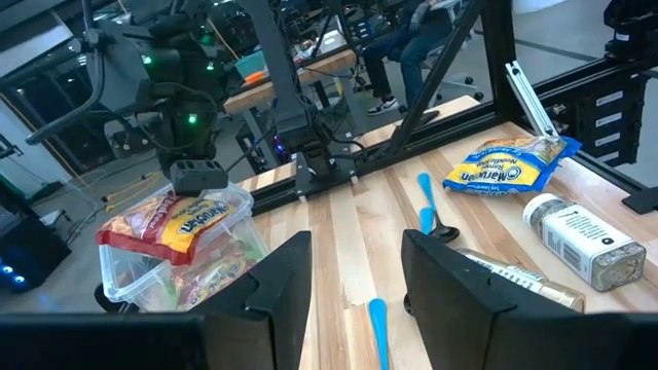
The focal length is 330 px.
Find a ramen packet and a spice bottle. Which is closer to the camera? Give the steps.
Ramen packet: at (510, 165), depth ≈ 44.1 cm
Spice bottle: at (599, 252), depth ≈ 29.9 cm
Compare the depths: 29.9 < 44.1
Closer: spice bottle
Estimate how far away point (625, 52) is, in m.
0.593
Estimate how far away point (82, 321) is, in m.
0.034
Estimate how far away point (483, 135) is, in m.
0.613
